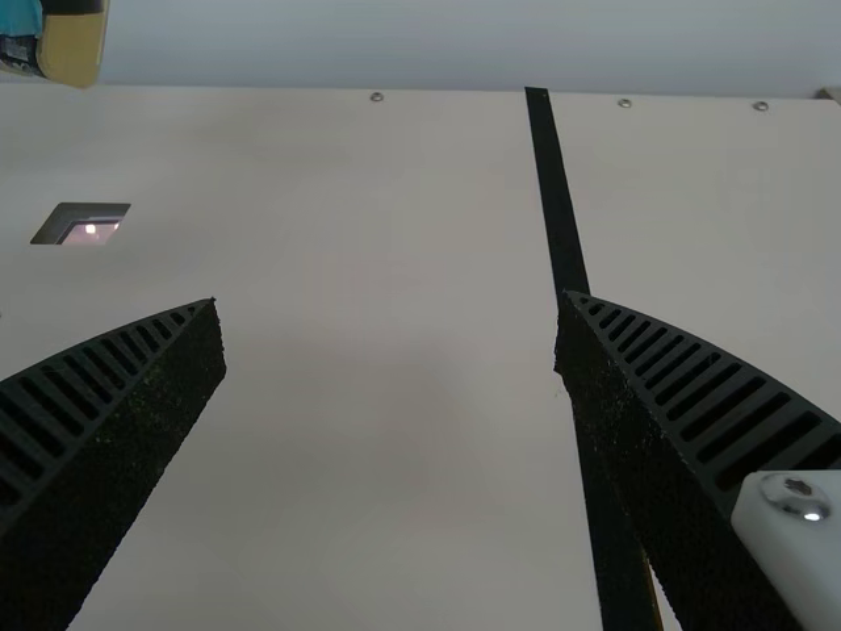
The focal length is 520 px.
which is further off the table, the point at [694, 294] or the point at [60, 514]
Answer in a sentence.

It's the point at [60, 514].

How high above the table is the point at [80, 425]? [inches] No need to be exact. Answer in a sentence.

Its height is 8 inches.

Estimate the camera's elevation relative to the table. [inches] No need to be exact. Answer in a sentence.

It's 11 inches up.

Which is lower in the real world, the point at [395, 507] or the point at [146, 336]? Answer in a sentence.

It's the point at [395, 507].

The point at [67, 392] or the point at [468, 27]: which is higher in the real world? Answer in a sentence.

It's the point at [67, 392].

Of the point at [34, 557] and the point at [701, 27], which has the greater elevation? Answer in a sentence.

It's the point at [34, 557].

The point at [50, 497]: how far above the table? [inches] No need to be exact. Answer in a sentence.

Its height is 8 inches.

